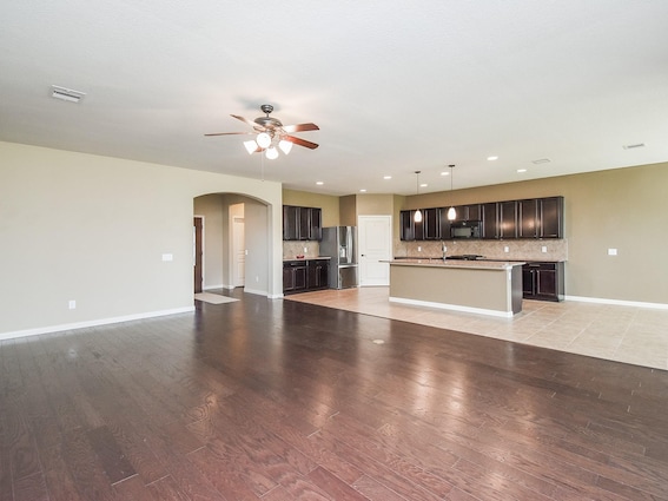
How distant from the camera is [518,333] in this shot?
4731mm

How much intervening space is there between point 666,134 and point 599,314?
3.01m

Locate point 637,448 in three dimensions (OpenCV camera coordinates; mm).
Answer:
(1920, 1249, 2081)

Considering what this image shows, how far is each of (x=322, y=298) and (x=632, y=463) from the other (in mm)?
6334

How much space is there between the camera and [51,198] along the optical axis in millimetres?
5077

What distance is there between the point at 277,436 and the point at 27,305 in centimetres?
483

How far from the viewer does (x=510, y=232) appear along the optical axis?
7859mm

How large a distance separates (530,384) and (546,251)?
18.3 feet

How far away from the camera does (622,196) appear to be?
6.58m

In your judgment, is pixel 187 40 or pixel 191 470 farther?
pixel 187 40

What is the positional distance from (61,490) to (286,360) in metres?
2.18

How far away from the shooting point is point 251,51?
2.52m

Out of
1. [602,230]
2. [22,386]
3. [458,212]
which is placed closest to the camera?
[22,386]

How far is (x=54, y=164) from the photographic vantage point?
510 cm

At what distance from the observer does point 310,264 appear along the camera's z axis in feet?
29.8

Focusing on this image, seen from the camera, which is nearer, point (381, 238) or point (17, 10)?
point (17, 10)

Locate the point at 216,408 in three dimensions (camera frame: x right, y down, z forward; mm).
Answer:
(-937, 1257, 2680)

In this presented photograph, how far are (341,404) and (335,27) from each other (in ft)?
9.15

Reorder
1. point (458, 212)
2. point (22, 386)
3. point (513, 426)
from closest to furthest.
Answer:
point (513, 426) → point (22, 386) → point (458, 212)

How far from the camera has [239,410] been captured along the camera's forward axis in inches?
104

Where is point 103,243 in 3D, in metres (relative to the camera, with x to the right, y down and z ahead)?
(-3.77, -0.12, 5.52)

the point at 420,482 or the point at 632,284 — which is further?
the point at 632,284

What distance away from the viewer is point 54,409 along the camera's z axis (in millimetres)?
2709
